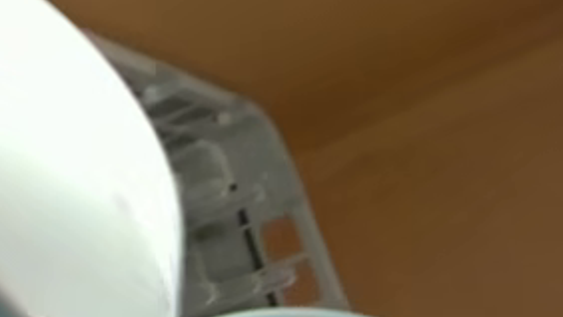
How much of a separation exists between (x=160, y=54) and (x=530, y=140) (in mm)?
329

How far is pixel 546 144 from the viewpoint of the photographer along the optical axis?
534 mm

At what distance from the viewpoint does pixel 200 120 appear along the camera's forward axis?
40.1 cm

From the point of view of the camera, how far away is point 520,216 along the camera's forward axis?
1.754 feet

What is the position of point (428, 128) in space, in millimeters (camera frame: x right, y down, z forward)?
(115, -25, 560)

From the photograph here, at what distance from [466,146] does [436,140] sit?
22mm

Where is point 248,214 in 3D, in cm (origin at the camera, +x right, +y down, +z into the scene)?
(-2.4, 3.8, 44.7)

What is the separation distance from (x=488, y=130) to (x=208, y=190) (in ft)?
0.77

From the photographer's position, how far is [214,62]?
0.36m

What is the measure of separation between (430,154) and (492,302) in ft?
0.40

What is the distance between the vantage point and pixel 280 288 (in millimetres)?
436

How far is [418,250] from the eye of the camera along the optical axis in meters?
0.55

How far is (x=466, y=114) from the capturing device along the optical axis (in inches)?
21.73

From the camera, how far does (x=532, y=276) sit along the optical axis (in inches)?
20.75

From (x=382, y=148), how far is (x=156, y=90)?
28.5 centimetres

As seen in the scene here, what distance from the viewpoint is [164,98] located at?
13.27 inches

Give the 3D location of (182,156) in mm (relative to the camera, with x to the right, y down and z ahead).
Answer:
(-68, -1, 434)
